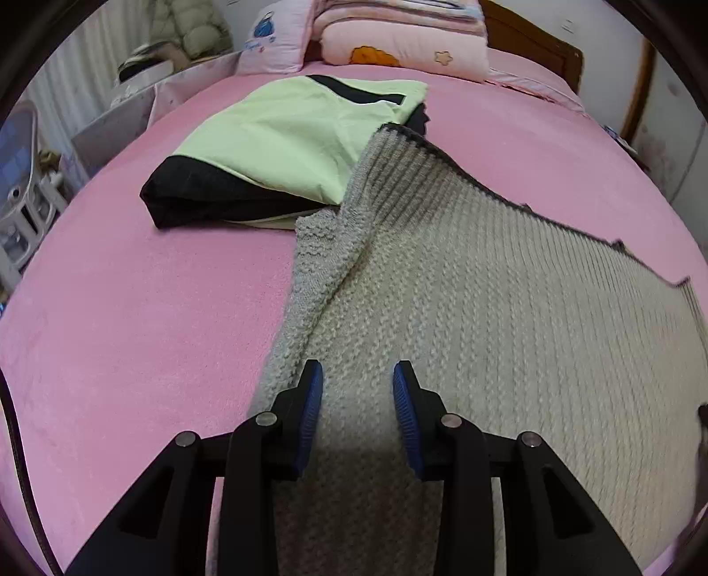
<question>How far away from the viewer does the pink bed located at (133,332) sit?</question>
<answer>Roughly 0.152 m.</answer>
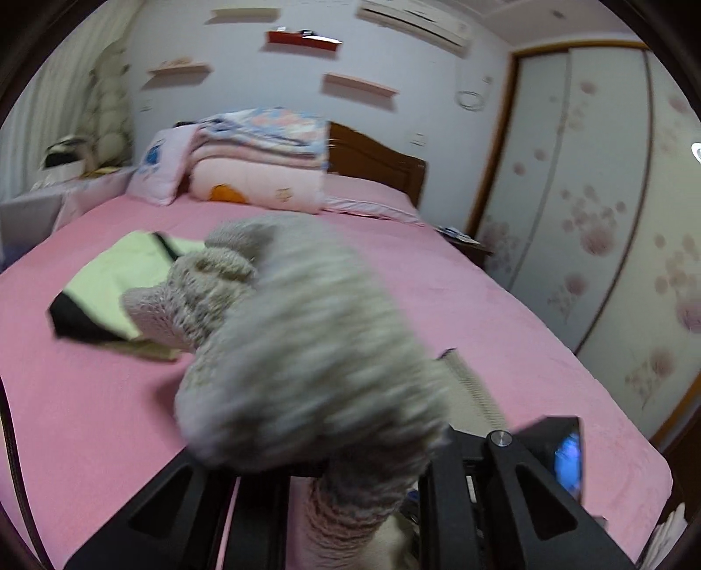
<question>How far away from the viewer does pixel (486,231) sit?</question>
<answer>Roughly 1.921 m.</answer>
